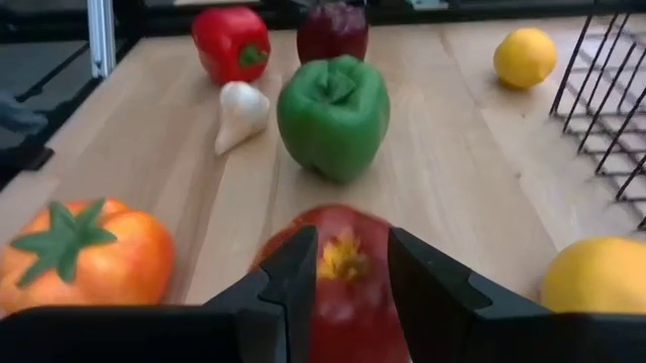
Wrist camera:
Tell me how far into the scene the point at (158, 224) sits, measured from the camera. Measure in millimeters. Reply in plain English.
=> About 186 mm.
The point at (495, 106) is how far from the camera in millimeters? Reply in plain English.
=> The depth is 319 mm.
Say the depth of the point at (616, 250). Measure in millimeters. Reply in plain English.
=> It's about 154 mm away.
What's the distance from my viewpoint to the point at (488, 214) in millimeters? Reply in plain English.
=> Its depth is about 230 mm.
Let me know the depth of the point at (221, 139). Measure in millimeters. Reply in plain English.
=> The depth is 281 mm.
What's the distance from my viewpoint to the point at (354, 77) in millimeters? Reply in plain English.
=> That's 216 mm.
